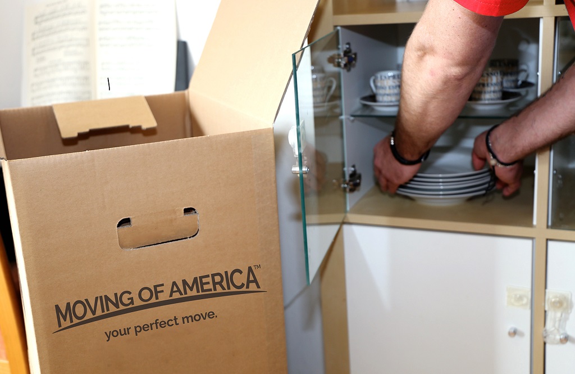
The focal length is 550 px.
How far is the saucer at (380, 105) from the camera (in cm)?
136.1
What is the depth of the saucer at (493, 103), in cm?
127.8
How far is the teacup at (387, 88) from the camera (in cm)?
135.4
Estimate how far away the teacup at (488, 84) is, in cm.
126.8
